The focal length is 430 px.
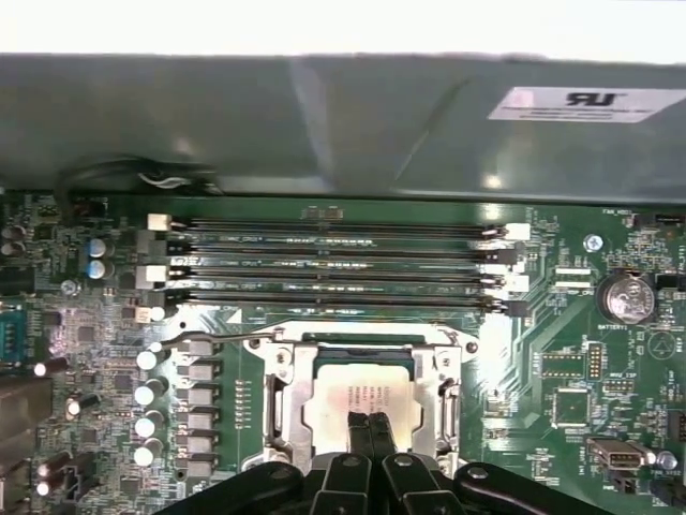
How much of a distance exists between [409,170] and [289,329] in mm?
87

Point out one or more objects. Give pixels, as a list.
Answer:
- thin silver window-frame cpu cover (281,392)

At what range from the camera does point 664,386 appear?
185 millimetres

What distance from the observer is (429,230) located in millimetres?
182

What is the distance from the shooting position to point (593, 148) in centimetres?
10.4

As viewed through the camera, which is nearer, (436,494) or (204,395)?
(436,494)

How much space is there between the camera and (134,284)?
0.603ft

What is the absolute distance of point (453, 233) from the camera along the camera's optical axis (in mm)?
182

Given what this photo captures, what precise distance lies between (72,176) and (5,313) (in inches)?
3.30

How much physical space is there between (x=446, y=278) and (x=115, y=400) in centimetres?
15.4

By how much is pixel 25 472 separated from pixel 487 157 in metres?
0.222

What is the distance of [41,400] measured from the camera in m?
0.179

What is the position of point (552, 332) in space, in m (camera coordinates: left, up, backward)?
(-0.091, -0.030, -0.184)

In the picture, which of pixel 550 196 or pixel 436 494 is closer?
pixel 436 494

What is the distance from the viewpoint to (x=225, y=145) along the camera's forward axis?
0.122 m

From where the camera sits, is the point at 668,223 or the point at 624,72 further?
the point at 668,223

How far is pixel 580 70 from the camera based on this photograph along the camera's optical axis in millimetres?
64

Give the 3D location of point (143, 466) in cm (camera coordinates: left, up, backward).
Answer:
(8.8, -8.9, -18.5)
